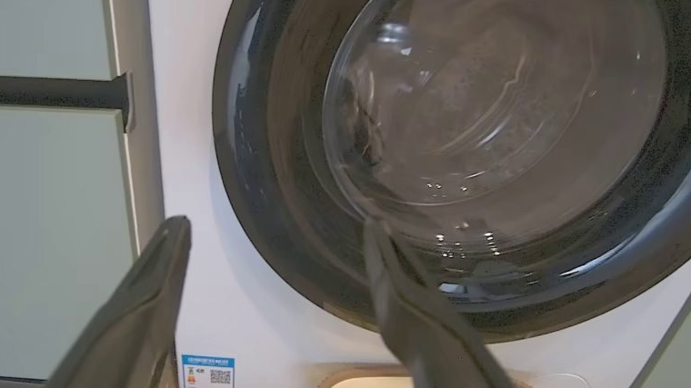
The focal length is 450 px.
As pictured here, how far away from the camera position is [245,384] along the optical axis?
58.0 cm

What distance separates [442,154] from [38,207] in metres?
0.408

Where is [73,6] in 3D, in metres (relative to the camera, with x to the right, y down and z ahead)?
(-0.219, -0.151, 0.324)

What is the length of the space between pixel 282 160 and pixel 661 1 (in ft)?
1.060

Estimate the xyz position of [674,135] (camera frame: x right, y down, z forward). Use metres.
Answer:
(0.280, -0.050, 0.417)

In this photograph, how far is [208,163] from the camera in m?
0.408

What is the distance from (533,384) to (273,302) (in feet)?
1.181

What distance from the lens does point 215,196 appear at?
1.400 ft

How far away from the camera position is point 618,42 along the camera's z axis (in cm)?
39.8

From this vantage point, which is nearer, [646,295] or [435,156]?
[435,156]

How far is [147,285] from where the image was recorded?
0.080m

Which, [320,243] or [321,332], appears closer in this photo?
[320,243]

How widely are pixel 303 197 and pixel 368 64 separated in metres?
0.133

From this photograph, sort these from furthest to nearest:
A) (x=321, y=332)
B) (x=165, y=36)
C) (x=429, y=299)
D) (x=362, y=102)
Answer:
1. (x=321, y=332)
2. (x=362, y=102)
3. (x=165, y=36)
4. (x=429, y=299)

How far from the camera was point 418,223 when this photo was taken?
18.90 inches

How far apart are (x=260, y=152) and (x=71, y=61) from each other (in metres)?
0.181

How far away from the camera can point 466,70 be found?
40.7cm

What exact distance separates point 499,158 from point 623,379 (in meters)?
0.386

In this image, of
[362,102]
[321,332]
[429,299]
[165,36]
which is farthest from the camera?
[321,332]

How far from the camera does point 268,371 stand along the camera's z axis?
0.569m

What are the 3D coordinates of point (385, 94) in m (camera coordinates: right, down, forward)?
(0.035, -0.089, 0.409)

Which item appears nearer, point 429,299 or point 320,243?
point 429,299

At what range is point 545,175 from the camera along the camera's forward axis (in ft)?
1.515
